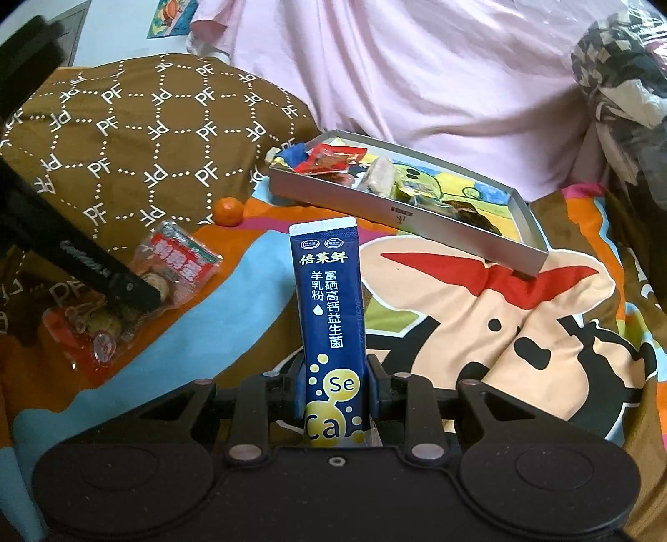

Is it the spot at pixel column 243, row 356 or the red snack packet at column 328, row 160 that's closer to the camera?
The spot at pixel column 243, row 356
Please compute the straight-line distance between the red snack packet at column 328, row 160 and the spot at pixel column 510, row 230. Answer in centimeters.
28.2 centimeters
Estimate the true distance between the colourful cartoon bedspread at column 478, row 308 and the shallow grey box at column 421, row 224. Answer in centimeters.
11.1 centimeters
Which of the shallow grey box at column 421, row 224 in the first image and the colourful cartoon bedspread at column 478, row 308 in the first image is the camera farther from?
The shallow grey box
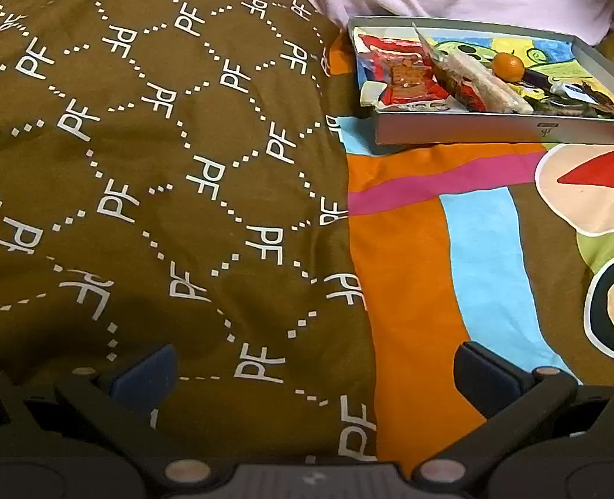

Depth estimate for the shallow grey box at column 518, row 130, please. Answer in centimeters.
35.4 centimeters
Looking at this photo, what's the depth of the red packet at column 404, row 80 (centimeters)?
39.6 centimeters
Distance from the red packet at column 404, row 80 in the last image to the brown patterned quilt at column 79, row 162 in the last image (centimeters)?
30.4 centimeters
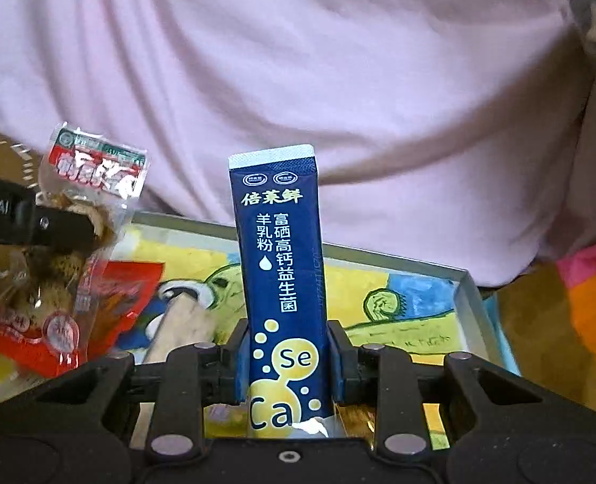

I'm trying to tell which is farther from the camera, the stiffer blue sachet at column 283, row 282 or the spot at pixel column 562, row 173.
The spot at pixel column 562, row 173
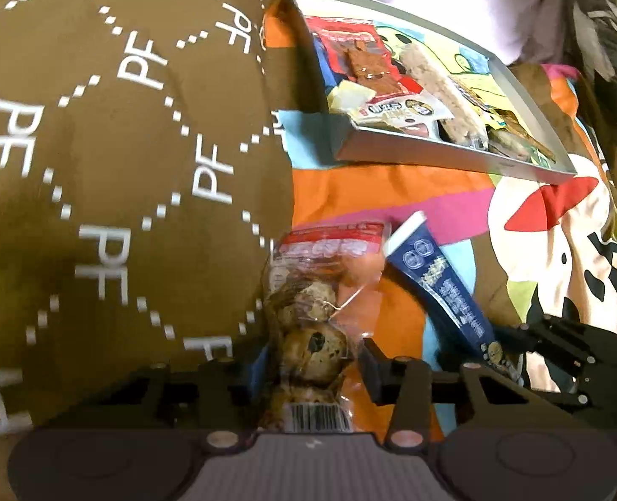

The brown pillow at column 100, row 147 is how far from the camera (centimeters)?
11.1 centimeters
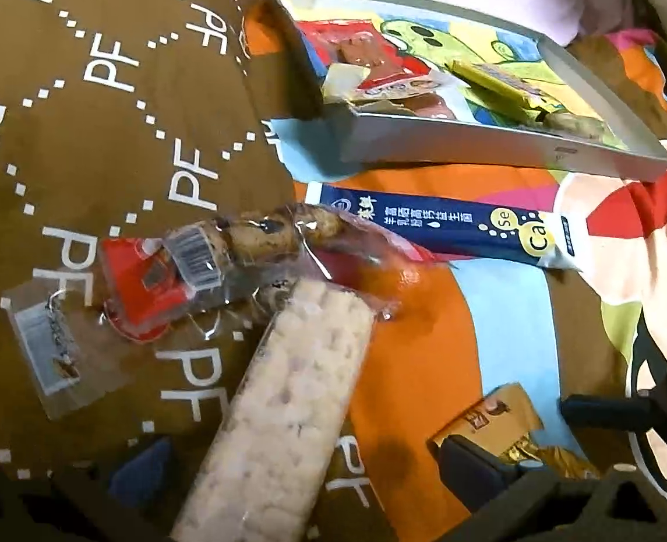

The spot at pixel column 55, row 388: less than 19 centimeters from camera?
Yes
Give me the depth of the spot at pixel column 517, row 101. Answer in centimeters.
29.7 centimeters
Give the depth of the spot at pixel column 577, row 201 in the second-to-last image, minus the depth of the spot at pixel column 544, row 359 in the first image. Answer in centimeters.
11.1 centimeters
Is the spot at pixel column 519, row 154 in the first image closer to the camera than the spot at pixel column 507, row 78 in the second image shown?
No
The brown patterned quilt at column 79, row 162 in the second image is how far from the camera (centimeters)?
25.1 centimeters
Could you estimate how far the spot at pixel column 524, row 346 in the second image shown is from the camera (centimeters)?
25.0 centimeters
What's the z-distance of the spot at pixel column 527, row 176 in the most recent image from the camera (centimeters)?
27.7 centimeters
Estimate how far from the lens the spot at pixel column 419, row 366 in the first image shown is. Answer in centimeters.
23.1 centimeters
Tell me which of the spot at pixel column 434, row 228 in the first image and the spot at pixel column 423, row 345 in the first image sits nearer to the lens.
The spot at pixel column 423, row 345 in the first image
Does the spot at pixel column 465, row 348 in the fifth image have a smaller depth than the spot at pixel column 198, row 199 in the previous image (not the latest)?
No
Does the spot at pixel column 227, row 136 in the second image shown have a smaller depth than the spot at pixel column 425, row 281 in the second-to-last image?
No
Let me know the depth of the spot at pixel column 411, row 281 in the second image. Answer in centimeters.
28.5 centimeters
